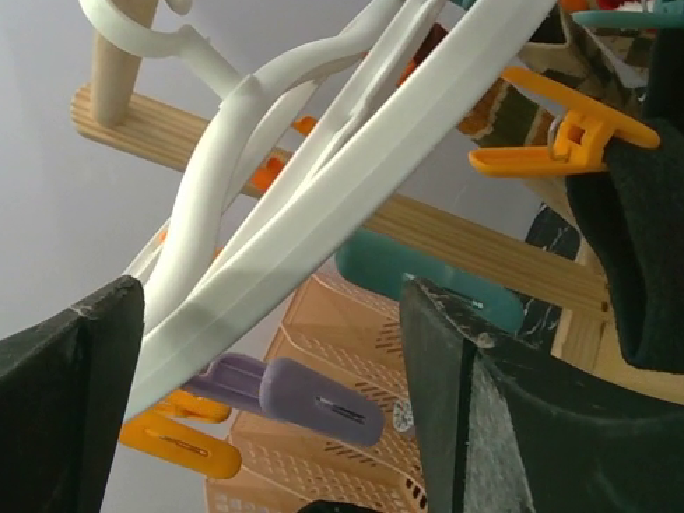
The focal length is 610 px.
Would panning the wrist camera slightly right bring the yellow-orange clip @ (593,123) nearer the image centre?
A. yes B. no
A.
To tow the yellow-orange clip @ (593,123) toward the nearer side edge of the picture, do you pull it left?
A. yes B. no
B.
